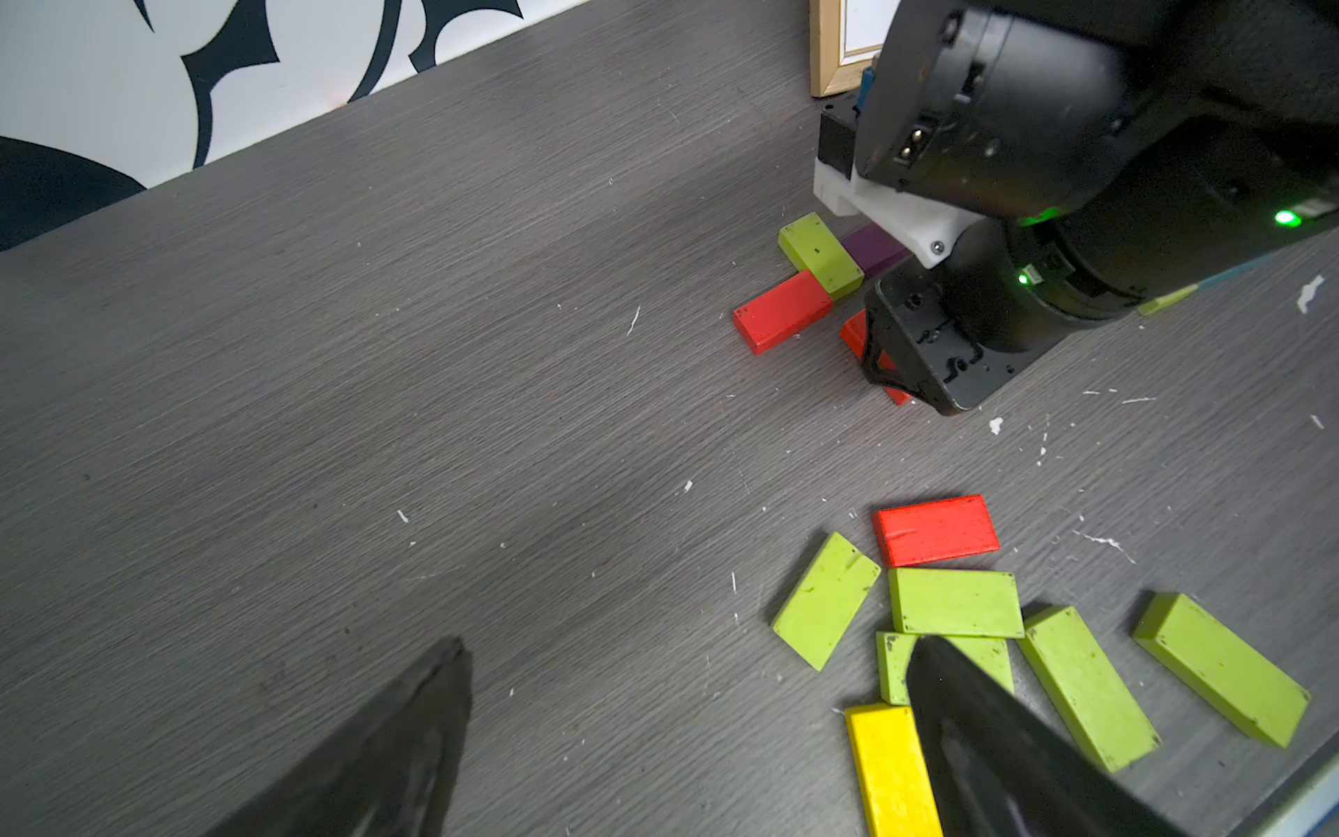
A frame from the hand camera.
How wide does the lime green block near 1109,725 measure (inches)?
1.3 in.

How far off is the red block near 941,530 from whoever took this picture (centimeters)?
25.2 cm.

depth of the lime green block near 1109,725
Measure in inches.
8.6 in.

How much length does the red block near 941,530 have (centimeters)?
6.1 cm.

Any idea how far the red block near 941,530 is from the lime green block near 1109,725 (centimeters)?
10.3 cm.

